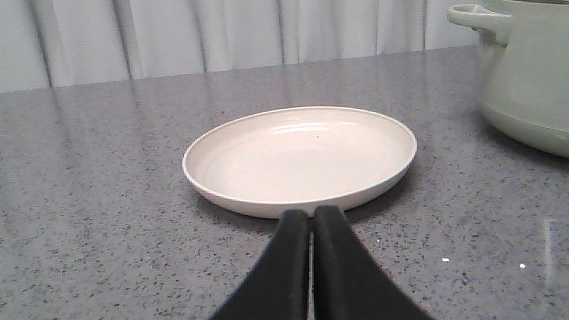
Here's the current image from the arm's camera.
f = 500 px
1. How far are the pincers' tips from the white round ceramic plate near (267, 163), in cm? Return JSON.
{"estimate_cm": 32.4}
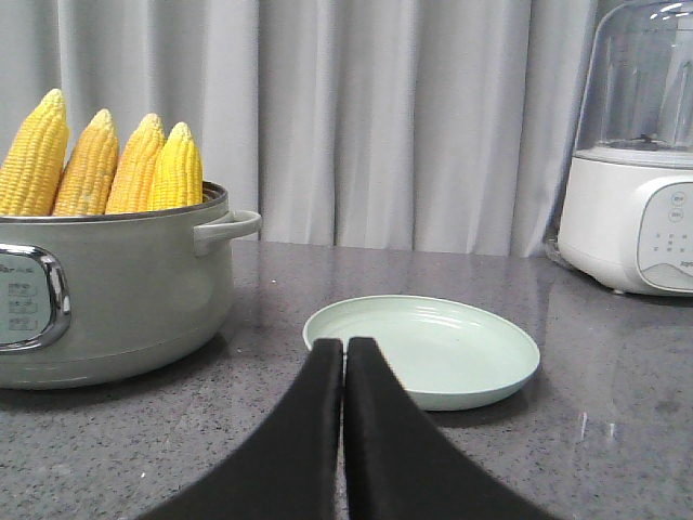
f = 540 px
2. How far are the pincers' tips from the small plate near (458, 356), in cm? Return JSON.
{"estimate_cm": 37.2}
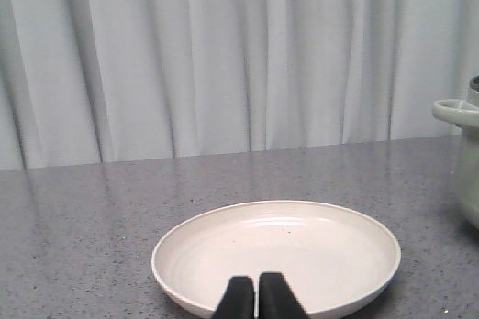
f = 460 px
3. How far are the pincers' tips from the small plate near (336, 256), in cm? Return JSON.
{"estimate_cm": 28.1}
